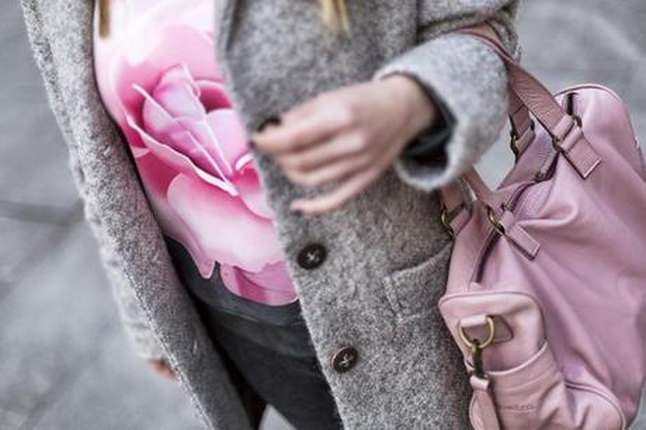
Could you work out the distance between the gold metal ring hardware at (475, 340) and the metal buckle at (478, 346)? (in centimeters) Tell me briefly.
Somewhere around 0.6 cm.

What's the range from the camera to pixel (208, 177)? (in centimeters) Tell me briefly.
Depth: 113.2 cm.

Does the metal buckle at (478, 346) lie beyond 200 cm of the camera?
no

